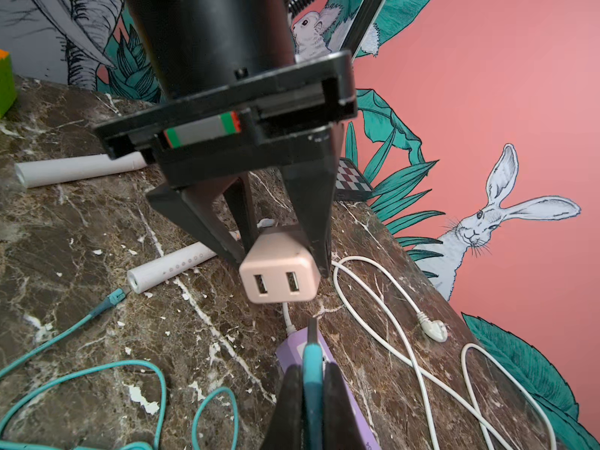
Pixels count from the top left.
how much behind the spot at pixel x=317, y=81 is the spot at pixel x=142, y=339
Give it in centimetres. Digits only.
16.3
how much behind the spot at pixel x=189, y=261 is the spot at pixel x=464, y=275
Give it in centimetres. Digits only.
26.5
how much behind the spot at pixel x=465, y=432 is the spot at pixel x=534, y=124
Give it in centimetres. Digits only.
11.2
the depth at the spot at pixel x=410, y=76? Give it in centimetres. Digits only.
60.6
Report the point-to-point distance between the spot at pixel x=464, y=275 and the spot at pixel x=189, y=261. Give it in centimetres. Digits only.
57.6
